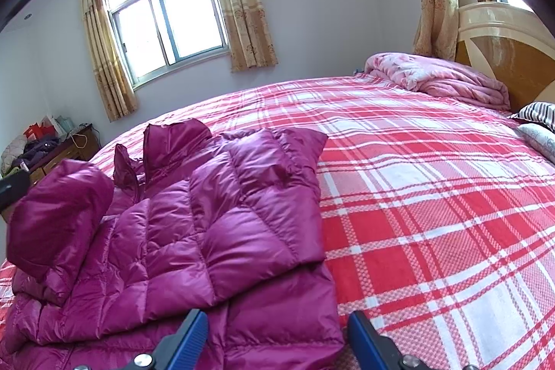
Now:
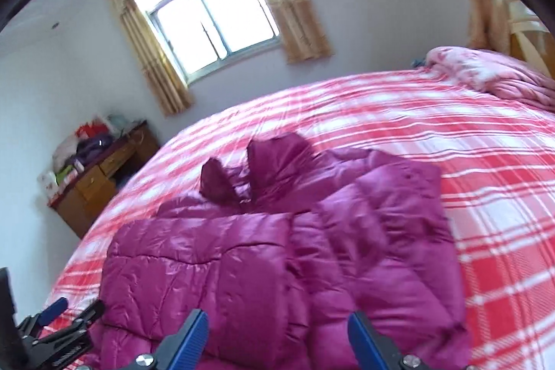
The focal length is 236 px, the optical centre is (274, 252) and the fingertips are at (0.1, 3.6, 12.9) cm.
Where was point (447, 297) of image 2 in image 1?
[288, 233]
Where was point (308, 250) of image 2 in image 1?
[168, 208]
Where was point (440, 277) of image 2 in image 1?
[285, 215]
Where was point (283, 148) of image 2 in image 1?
[178, 132]
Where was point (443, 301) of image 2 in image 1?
[283, 237]
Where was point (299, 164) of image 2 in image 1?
[193, 146]
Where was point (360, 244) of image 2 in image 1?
[215, 199]
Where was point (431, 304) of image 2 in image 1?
[267, 241]
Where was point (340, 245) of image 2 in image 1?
[197, 201]
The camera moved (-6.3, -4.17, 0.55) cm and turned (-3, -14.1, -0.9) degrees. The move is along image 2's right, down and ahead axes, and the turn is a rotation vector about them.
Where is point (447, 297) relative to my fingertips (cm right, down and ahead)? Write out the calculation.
Match in image 1: (288, 233)
Lens distortion: too large to triangulate
Estimated depth ≈ 11.0 cm
Right of the camera ≈ 10.2 cm
Down from the camera ≈ 2.6 cm
Offset = (right, down, depth) − fingertips = (10.2, 2.6, 11.0) − (0.1, 3.6, 12.9) = (10.1, -1.0, -1.9) cm
Would the fingertips close on that exact spot? no
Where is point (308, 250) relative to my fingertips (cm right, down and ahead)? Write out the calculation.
Match in image 1: (168, 208)
Lens distortion: too large to triangulate
Estimated depth ≈ 17.4 cm
Right of the camera = (x − centre x) × depth / focal length = (308 − 274) × 17.4 / 236 = 2.5 cm
Down from the camera = (y − centre y) × depth / focal length = (250 − 252) × 17.4 / 236 = -0.1 cm
Offset = (right, down, depth) − fingertips = (2.5, -0.1, 17.4) − (0.1, 3.6, 12.9) = (2.4, -3.7, 4.5) cm
Would the fingertips close on that exact spot? no
